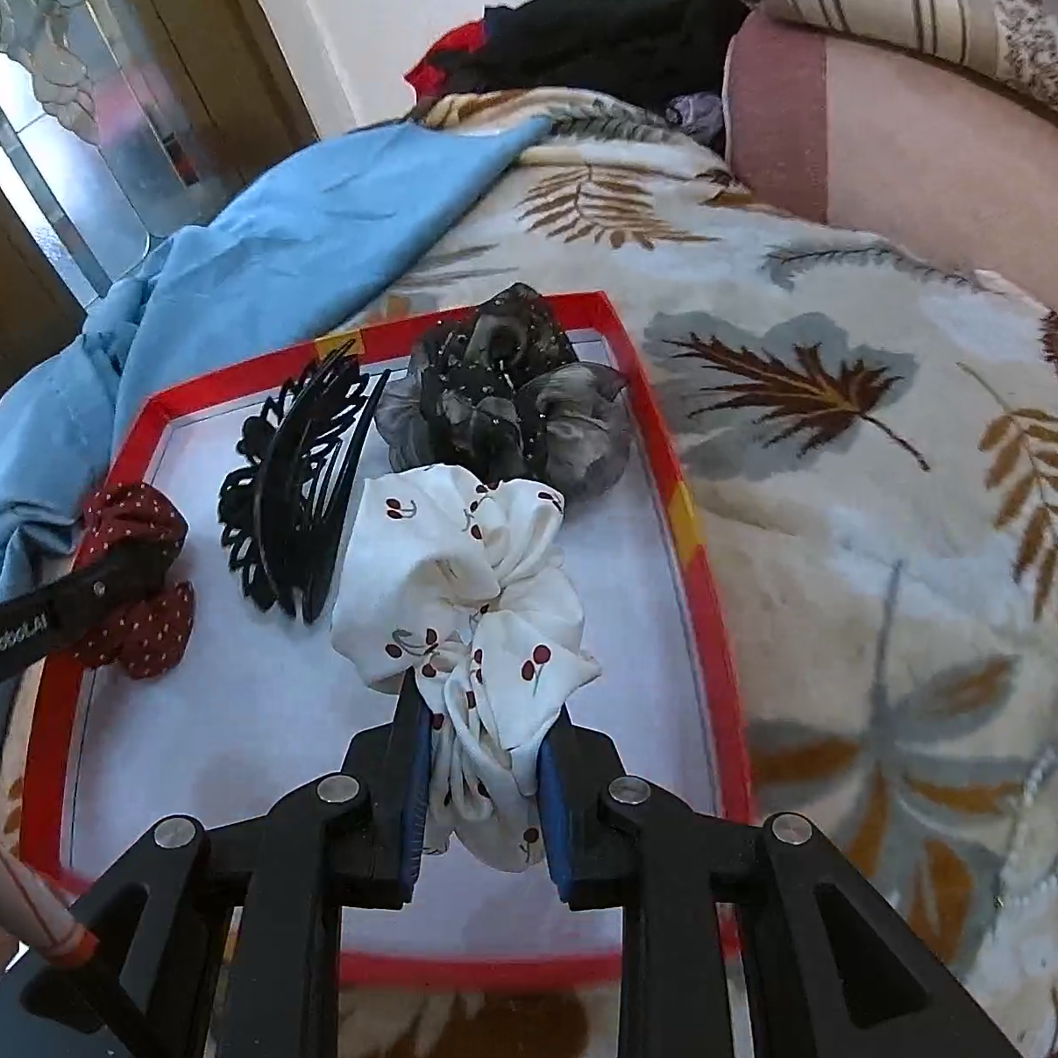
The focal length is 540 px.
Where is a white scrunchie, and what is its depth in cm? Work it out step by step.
Position in the image: (455, 588)
Edges: (331, 639), (577, 687)
Span in the image = sqrt((577 - 331)^2 + (687 - 639)^2) = 251 px
Real span ≈ 5.2 cm
Depth = focal length * real span / span in the image = 540 * 5.2 / 251 = 11.2 cm
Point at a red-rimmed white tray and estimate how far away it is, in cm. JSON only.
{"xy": [260, 710], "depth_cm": 17.6}
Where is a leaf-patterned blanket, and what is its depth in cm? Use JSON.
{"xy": [811, 390], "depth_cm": 20.8}
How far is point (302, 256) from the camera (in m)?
0.380
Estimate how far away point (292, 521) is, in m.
0.184
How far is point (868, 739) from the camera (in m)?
0.130
